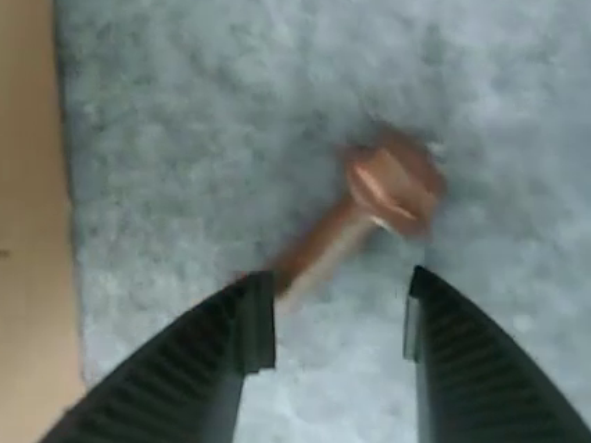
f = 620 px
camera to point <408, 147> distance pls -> 111 millimeters
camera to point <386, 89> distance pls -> 116 millimeters
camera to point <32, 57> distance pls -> 121 millimeters
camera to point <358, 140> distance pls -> 121 millimeters
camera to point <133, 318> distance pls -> 153 millimeters
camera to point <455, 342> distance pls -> 101 millimeters
